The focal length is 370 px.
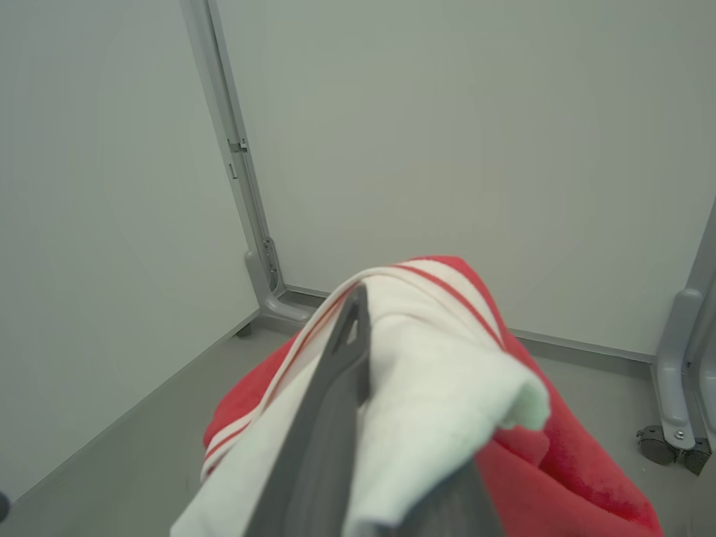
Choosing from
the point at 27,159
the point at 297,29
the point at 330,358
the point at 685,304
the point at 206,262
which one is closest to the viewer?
the point at 330,358

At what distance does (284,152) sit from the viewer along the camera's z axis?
892 mm

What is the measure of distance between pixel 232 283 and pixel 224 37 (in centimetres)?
56.9

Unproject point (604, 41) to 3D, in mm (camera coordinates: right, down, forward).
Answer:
(370, -341, 529)

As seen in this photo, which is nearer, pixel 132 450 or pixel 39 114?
pixel 39 114

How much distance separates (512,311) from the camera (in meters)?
0.801

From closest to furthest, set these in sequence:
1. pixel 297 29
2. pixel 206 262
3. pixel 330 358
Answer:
pixel 330 358 → pixel 297 29 → pixel 206 262

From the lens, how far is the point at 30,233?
1.777ft

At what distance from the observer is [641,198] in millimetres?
597

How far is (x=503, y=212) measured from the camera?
2.346 ft

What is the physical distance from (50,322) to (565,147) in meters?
0.904

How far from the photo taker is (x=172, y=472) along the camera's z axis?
27.25 inches

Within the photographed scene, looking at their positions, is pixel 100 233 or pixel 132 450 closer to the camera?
pixel 100 233

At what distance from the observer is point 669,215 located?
589 mm

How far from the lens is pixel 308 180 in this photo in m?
0.898

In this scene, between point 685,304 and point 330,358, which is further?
point 685,304

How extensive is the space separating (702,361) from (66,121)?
115.6cm

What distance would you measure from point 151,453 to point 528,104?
3.197ft

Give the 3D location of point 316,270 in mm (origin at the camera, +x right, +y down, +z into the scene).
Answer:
(-115, 6, 1026)

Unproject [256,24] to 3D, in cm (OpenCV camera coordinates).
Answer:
(-21.8, -52.3, 77.3)

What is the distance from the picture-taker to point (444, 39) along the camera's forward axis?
0.627 m

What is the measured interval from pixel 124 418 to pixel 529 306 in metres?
0.857

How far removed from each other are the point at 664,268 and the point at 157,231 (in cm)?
94.3
